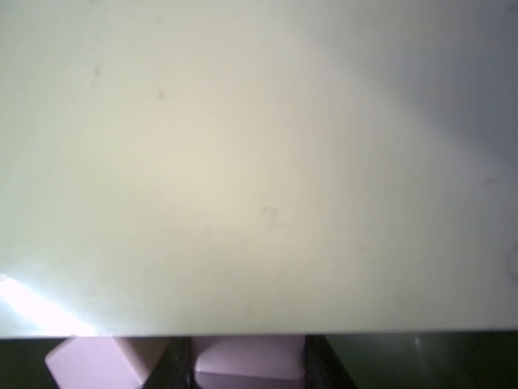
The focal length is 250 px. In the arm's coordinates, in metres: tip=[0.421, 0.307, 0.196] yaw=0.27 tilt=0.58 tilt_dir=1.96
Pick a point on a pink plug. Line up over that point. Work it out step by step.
Pink plug: pixel (248, 379)
Where the gripper would land: (249, 358)
Offset right in the image ≈ -0.001 m
Offset up in the image ≈ -0.002 m
Image right, in the arm's axes = (cos(yaw), sin(yaw)) = (cos(0.27), sin(0.27)) = (0.964, 0.267)
Image up, in the arm's axes = (-sin(yaw), cos(yaw)) = (-0.267, 0.964)
Move = offset right × image right + offset up × image up = -0.001 × (0.964, 0.267) + (-0.002) × (-0.267, 0.964) = (0.000, -0.002) m
Target = tip + move = (0.421, 0.307) + (0.000, -0.002) = (0.421, 0.305) m
Distance to move = √(0.000² + (-0.002)²) = 0.002 m
Already lined up (within 0.02 m)? 0.002 < 0.02, so yes
